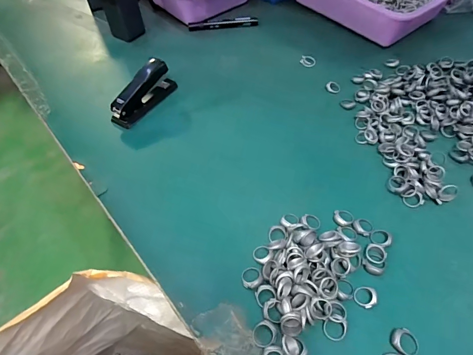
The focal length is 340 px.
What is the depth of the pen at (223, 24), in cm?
72.2
